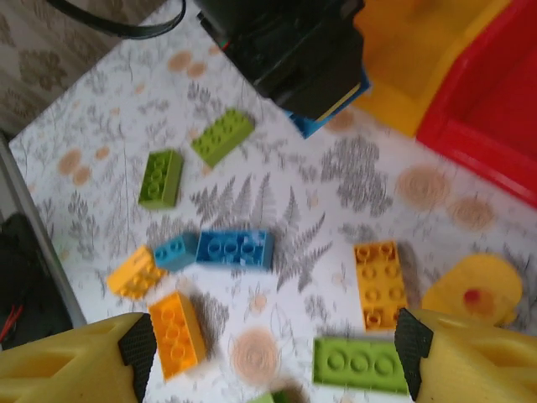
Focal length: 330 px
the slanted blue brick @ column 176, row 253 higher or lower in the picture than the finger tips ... Higher
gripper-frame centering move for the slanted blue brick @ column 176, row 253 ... Left: 83 mm, down: 93 mm
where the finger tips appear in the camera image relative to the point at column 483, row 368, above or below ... Above
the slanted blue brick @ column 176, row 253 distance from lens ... 290 mm
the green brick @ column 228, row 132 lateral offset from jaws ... Left: 43 mm
